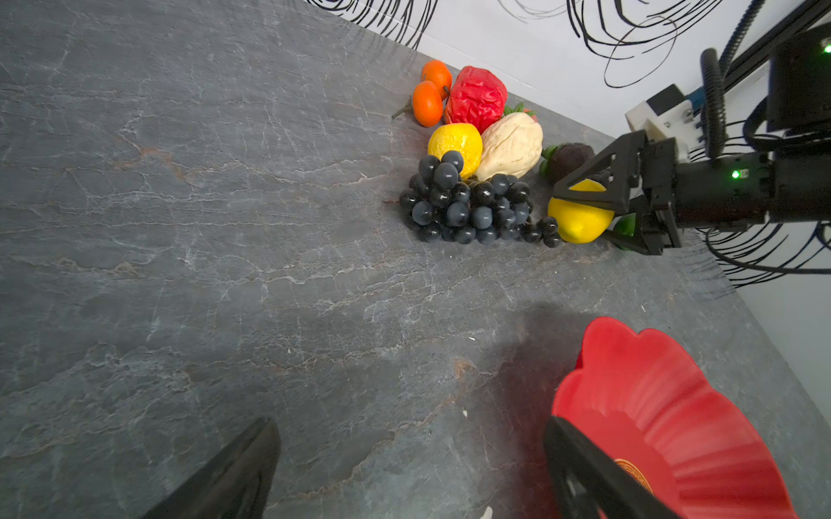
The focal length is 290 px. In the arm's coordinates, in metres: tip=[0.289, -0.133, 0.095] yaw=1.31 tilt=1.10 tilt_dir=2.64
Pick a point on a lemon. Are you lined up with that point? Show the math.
Lemon: pixel (457, 136)
Where the gripper would land if lowered straight down: (345, 442)
Error right in the picture ≈ 0.066 m
Error up in the picture ≈ 0.236 m
Picture right, in the arm's axes = (cos(yaw), sin(yaw)) = (cos(1.31), sin(1.31)) = (0.258, 0.966)
Picture up, in the arm's axes = (-sin(yaw), cos(yaw)) = (-0.966, 0.258)
Move = error right × picture right + error up × picture up = 0.066 × (0.258, 0.966) + 0.236 × (-0.966, 0.258) = (-0.211, 0.125) m
New position = tip + move = (0.289, -0.133) + (-0.211, 0.125) = (0.078, -0.008) m
Length of the move = √((-0.211)² + 0.125²) = 0.245 m
Lined up (within 0.02 m)? 0.245 ≥ 0.02, so no
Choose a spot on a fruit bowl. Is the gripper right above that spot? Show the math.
Fruit bowl: pixel (639, 398)
Where the gripper would land if lowered straight down: (345, 442)
Error right in the picture ≈ 0.263 m
Error up in the picture ≈ 0.035 m
Picture right, in the arm's axes = (cos(yaw), sin(yaw)) = (cos(1.31), sin(1.31)) = (0.258, 0.966)
Picture up, in the arm's axes = (-sin(yaw), cos(yaw)) = (-0.966, 0.258)
Move = error right × picture right + error up × picture up = 0.263 × (0.258, 0.966) + 0.035 × (-0.966, 0.258) = (0.034, 0.263) m
New position = tip + move = (0.289, -0.133) + (0.034, 0.263) = (0.323, 0.130) m
Length of the move = √(0.034² + 0.263²) = 0.265 m
Lined up (within 0.02 m)? 0.265 ≥ 0.02, so no
